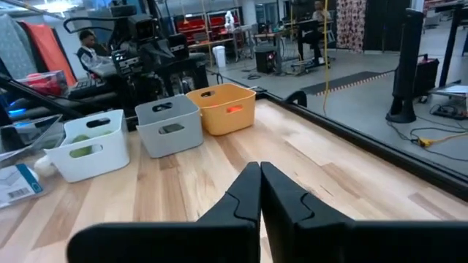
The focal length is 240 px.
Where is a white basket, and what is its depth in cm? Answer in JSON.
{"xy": [110, 158], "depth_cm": 47.5}
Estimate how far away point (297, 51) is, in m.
5.119
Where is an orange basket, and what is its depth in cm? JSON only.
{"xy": [227, 116], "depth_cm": 55.0}
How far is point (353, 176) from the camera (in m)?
0.360
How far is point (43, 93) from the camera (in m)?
0.978
